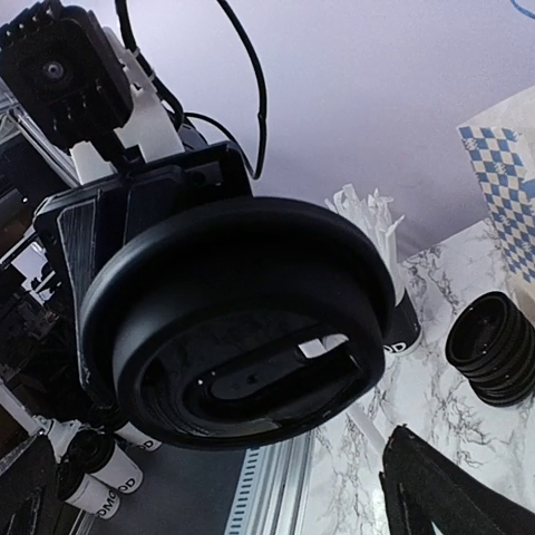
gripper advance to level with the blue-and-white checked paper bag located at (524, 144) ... 0.169 meters
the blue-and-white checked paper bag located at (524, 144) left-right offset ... right 0.229 meters
